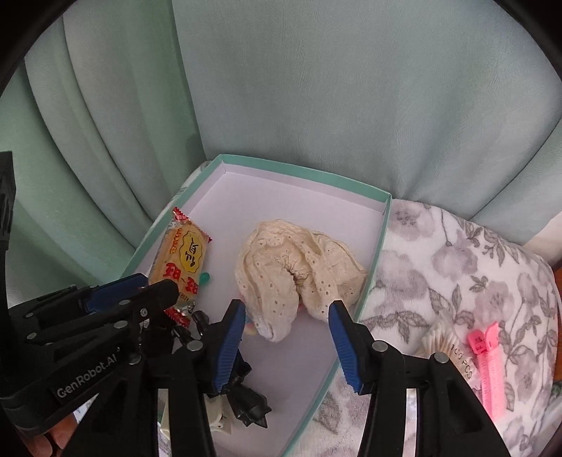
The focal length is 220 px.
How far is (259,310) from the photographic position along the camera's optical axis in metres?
0.139

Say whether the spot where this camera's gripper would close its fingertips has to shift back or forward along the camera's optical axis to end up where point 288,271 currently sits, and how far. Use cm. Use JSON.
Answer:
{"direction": "forward", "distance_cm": 2.5}

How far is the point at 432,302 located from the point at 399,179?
13.6 centimetres

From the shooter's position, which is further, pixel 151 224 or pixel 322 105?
pixel 151 224

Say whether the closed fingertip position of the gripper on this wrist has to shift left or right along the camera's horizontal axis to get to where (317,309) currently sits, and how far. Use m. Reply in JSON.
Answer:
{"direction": "right", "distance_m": 0.022}

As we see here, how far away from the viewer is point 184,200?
0.246 m

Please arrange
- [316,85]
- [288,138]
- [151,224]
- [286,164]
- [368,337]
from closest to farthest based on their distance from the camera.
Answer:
[368,337]
[316,85]
[288,138]
[286,164]
[151,224]

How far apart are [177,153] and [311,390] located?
335 millimetres

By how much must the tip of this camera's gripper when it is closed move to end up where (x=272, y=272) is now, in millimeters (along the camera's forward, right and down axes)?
(17, -9, -19)

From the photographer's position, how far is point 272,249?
159 mm

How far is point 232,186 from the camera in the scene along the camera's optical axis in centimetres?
27.5

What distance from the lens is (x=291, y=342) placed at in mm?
168

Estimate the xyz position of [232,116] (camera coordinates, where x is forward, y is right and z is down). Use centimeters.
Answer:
(21.0, -5.9, -15.1)

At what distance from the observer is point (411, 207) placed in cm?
21.6

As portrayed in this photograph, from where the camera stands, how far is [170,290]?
5.17 inches

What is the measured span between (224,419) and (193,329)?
8.7 cm

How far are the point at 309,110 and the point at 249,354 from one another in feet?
0.753

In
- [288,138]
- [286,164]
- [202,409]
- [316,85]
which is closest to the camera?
[202,409]

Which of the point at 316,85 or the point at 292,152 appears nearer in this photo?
the point at 316,85

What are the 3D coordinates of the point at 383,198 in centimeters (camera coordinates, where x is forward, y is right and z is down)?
(20.7, 10.4, -5.2)

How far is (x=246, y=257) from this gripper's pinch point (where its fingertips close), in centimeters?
4.7

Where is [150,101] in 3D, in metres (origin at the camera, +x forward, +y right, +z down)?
(0.172, -0.156, -0.171)

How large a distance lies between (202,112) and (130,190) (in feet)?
0.438

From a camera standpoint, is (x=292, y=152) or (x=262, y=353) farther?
(x=292, y=152)

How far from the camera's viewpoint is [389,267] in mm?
193

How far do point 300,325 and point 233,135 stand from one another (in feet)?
0.754

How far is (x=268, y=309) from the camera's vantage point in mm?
137
